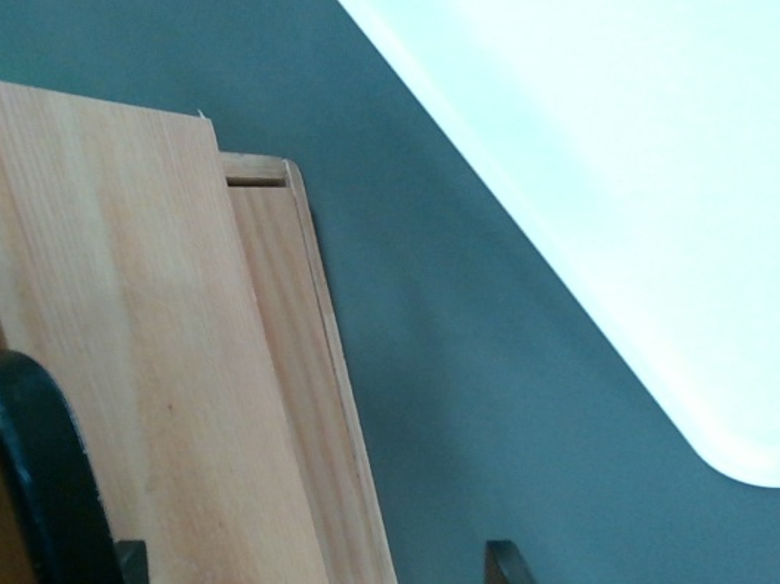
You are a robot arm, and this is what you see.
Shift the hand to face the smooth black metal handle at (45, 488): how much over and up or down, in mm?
left 45 millimeters, then up 35 millimeters

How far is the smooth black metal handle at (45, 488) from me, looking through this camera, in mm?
103 millimeters

